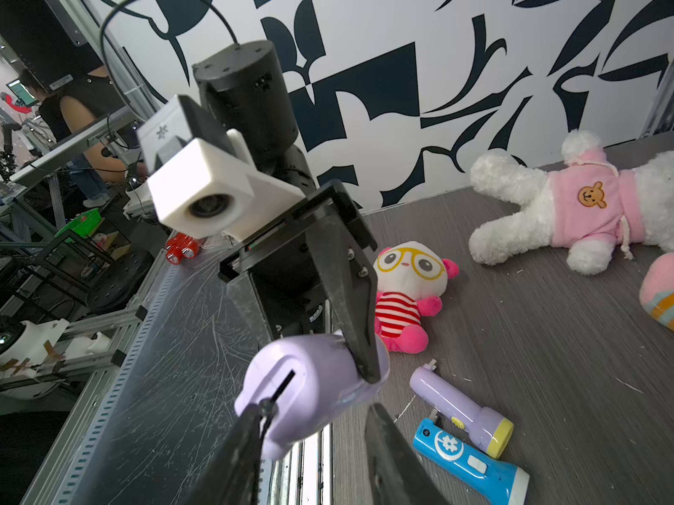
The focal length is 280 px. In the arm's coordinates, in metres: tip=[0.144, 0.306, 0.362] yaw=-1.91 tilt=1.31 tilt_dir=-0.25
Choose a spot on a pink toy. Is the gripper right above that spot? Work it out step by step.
Pink toy: at (414, 274)
Going straight down, the gripper lands: below the picture
Offset right in the picture ≈ 0.071 m
Offset up in the picture ≈ 0.282 m
Picture right, in the arm's axes = (cos(yaw), sin(yaw)) = (cos(-1.91), sin(-1.91)) = (-0.333, -0.943)
Picture up, in the arm's axes = (-sin(yaw), cos(yaw)) = (0.943, -0.333)
Move = offset right × picture right + offset up × picture up = 0.071 × (-0.333, -0.943) + 0.282 × (0.943, -0.333) = (0.242, -0.161) m
Target = tip + move = (0.144, 0.306) + (0.242, -0.161) = (0.386, 0.145) m
Distance to move = √(0.242² + (-0.161)²) = 0.291 m
Lined up (within 0.02 m)? 0.291 ≥ 0.02, so no
